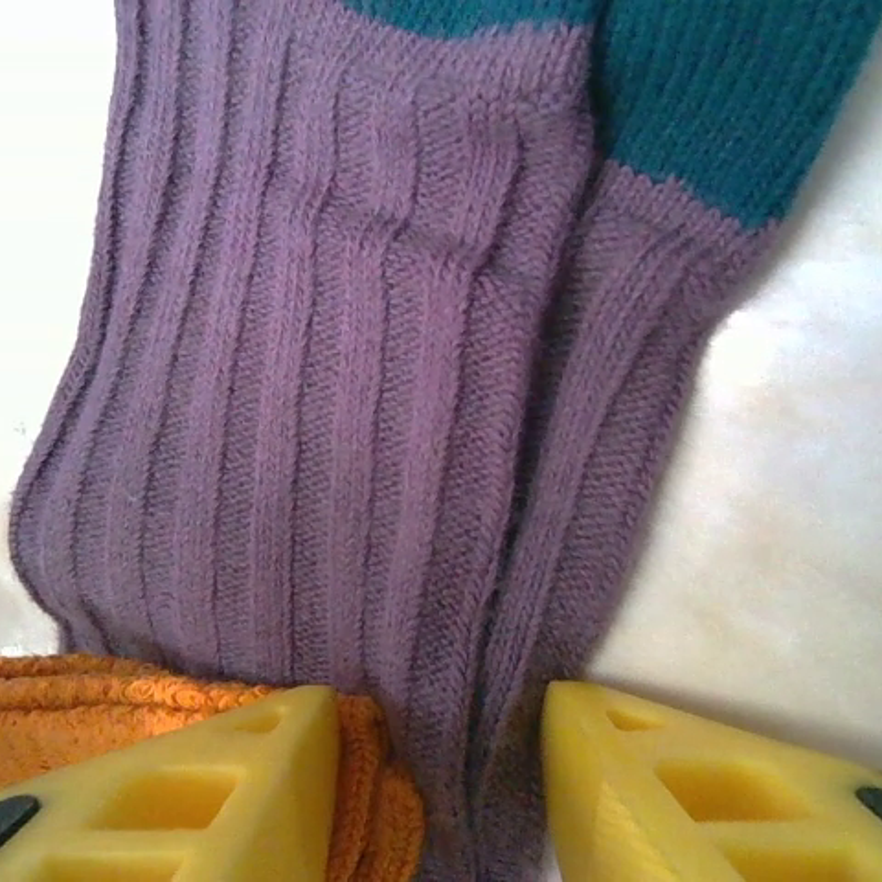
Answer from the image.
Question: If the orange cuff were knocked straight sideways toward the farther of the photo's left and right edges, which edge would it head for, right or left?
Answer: right

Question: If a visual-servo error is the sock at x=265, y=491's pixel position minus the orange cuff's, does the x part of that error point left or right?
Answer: right

